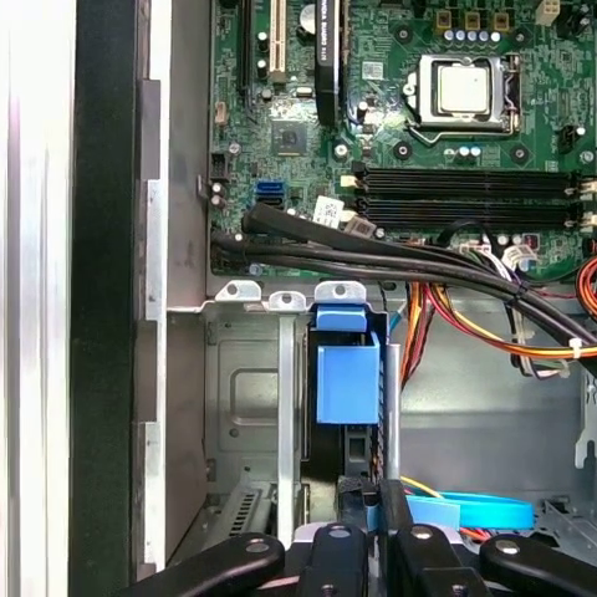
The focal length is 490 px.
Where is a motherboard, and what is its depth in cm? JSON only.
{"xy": [381, 118], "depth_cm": 31.0}
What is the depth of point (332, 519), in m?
0.170
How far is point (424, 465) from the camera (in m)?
0.323
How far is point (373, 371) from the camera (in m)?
0.167
